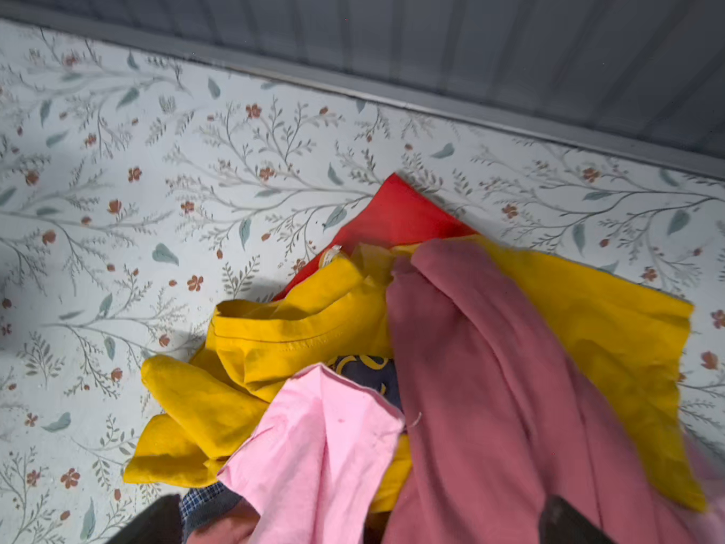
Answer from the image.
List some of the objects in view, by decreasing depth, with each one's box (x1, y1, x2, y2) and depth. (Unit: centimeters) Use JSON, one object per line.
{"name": "red cloth", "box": [274, 174, 477, 300], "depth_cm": 36.2}
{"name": "yellow garment", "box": [124, 236, 706, 512], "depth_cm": 33.6}
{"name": "navy blue cloth", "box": [328, 355, 402, 410], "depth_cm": 25.0}

